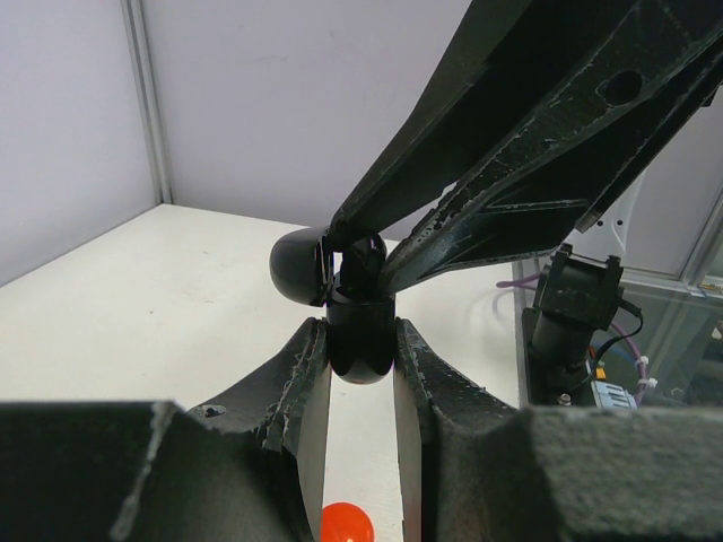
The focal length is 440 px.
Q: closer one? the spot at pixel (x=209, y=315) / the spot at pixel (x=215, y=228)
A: the spot at pixel (x=209, y=315)
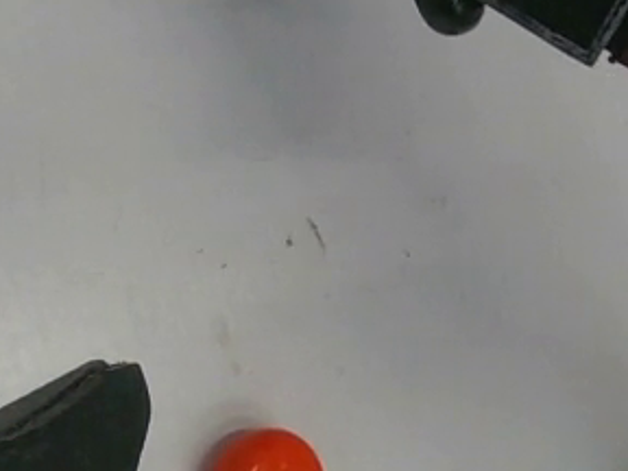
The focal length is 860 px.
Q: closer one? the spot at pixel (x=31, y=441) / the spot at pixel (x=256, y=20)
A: the spot at pixel (x=31, y=441)
